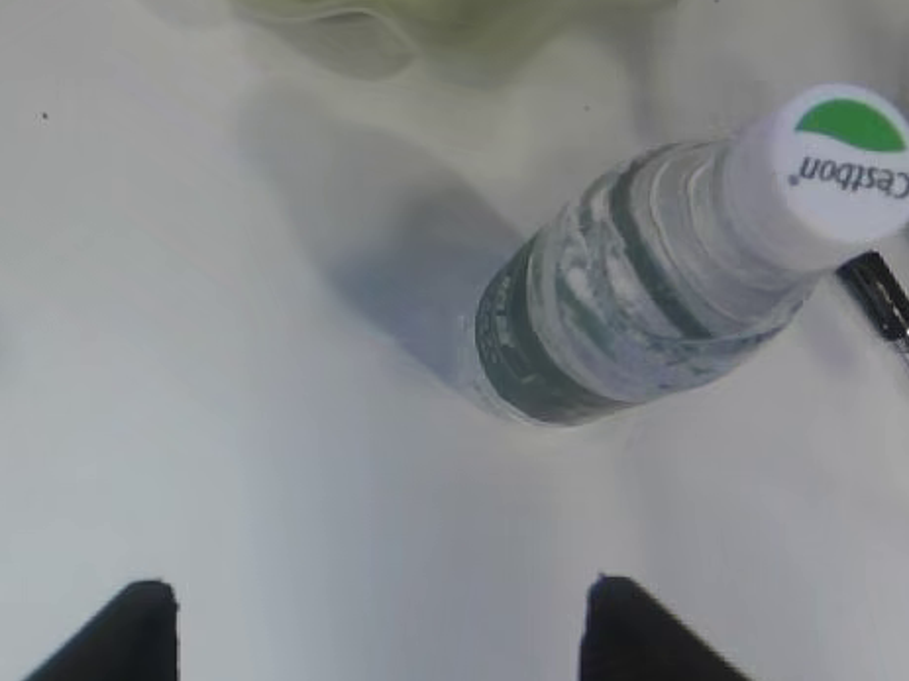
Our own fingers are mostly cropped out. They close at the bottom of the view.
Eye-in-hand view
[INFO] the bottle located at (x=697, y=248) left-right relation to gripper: Right.
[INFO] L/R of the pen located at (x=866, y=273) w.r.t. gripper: Right.
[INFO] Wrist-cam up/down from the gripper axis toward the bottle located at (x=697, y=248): Up.
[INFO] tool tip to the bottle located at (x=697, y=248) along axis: 9.3 centimetres.
